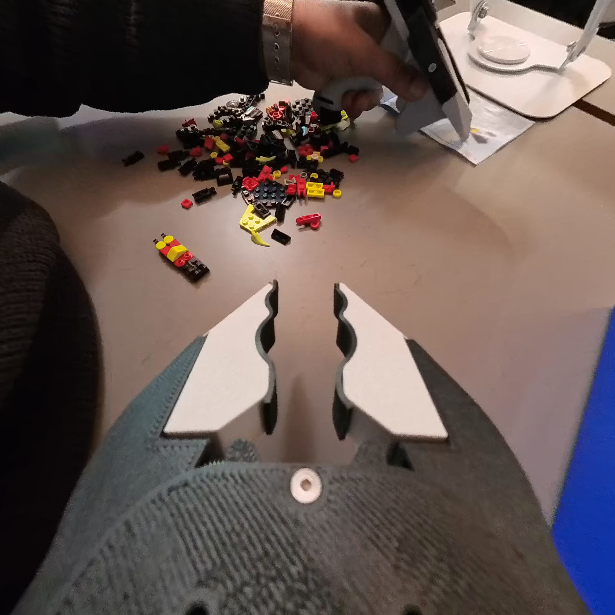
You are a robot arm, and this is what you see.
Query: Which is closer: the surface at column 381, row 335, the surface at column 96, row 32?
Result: surface at column 381, row 335
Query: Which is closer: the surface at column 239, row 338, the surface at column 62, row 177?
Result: surface at column 239, row 338
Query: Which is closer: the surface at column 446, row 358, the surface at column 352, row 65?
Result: surface at column 446, row 358
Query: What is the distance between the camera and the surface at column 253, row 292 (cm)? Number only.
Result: 20.9
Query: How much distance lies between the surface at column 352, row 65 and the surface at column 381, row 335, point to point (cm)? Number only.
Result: 27.0
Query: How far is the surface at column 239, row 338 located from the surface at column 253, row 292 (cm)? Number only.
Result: 12.0
